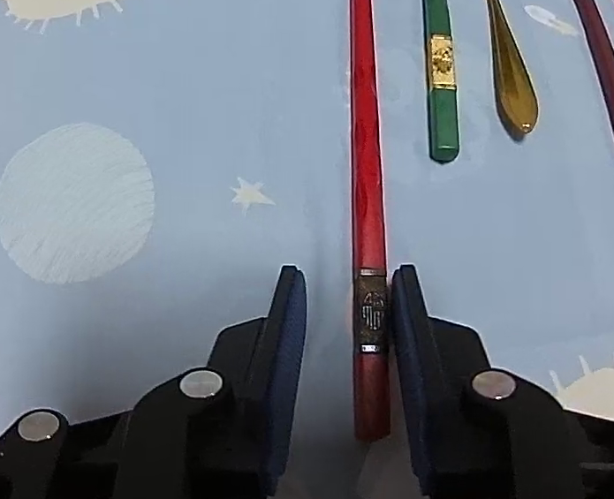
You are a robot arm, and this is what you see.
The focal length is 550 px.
Input: Give me the depth of pixel (586,314).
Output: 5.0 in.
Input: How far from the camera would you say pixel (140,80) is?
Output: 5.8 in.
Input: how much farther is pixel (395,116) compared to pixel (506,442)
Output: 2.9 in.
Input: distance camera pixel (382,5)
Output: 6.2 in.
Input: whats closer to the camera pixel (56,92) or pixel (436,378)
Output: Pixel (436,378).
